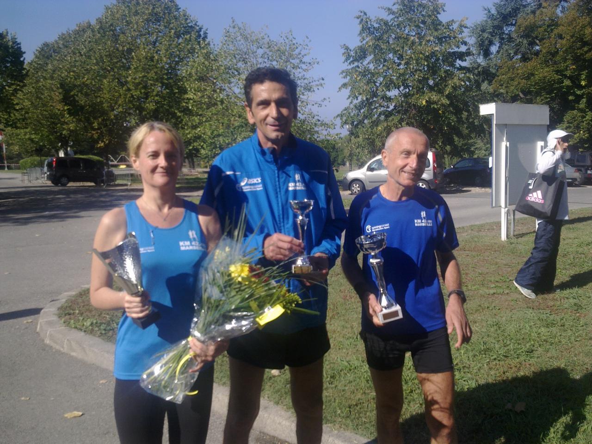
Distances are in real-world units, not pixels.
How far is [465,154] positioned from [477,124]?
2.02 metres

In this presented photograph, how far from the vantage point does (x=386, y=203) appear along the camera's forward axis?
281cm

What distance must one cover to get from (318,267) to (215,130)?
55.9ft

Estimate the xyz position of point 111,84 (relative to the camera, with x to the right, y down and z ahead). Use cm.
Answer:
(-1091, -812, 3106)

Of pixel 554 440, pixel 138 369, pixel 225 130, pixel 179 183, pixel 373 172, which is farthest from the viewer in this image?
pixel 179 183

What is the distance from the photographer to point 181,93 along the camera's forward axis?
30.8 m

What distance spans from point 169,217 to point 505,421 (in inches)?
108

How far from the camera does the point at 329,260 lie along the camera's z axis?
2.65 meters

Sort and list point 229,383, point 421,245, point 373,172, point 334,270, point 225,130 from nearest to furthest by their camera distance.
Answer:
point 421,245 < point 229,383 < point 334,270 < point 225,130 < point 373,172

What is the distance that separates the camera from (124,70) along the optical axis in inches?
1261

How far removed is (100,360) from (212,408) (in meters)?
1.56

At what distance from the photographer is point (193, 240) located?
7.79 feet

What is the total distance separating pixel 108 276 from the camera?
7.66 ft

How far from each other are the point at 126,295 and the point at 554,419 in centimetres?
304

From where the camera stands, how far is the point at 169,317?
2.34 m

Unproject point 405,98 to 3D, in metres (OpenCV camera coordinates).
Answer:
(5.54, -6.27, 26.66)

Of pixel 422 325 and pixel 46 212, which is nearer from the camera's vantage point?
pixel 422 325

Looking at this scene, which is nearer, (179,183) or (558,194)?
(558,194)

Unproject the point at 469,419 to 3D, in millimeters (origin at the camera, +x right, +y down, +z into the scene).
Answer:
(1210, 1378, 3674)

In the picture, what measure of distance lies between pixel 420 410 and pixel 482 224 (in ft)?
34.2

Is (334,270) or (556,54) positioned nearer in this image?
(334,270)

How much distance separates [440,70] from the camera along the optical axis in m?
26.0

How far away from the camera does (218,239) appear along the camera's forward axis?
98.0 inches
